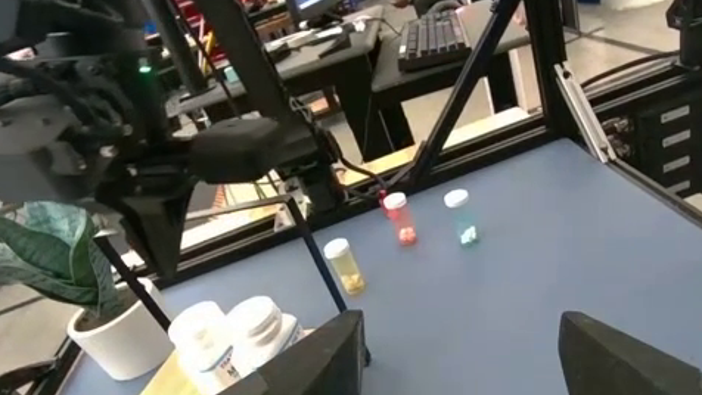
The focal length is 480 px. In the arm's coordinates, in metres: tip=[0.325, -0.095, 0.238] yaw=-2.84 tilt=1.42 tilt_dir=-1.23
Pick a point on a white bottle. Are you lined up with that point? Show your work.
White bottle: pixel (266, 330)
Spot straight below the gripper: below the picture
Offset right in the picture ≈ -0.150 m
Offset up in the picture ≈ 0.171 m
Picture right, in the arm's axes = (cos(yaw), sin(yaw)) = (cos(-2.84), sin(-2.84)) = (-0.955, -0.297)
Picture up, in the arm's axes = (-sin(yaw), cos(yaw)) = (0.297, -0.955)
Move = offset right × picture right + offset up × picture up = -0.150 × (-0.955, -0.297) + 0.171 × (0.297, -0.955) = (0.194, -0.119) m
New position = tip + move = (0.325, -0.095) + (0.194, -0.119) = (0.519, -0.214) m
Length of the move = √(0.194² + (-0.119)²) = 0.228 m
Lined up (within 0.02 m)? 0.228 ≥ 0.02, so no
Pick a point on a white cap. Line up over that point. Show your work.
White cap: pixel (456, 198)
Spot straight below the gripper: below the picture
Offset right in the picture ≈ -0.011 m
Offset up in the picture ≈ 0.407 m
Picture right, in the arm's axes = (cos(yaw), sin(yaw)) = (cos(-2.84), sin(-2.84)) = (-0.955, -0.297)
Picture up, in the arm's axes = (-sin(yaw), cos(yaw)) = (0.297, -0.955)
Move = offset right × picture right + offset up × picture up = -0.011 × (-0.955, -0.297) + 0.407 × (0.297, -0.955) = (0.131, -0.385) m
New position = tip + move = (0.325, -0.095) + (0.131, -0.385) = (0.456, -0.480) m
Length of the move = √(0.131² + (-0.385)²) = 0.407 m
Lined up to begin with (within 0.02 m)? 0.407 ≥ 0.02, so no
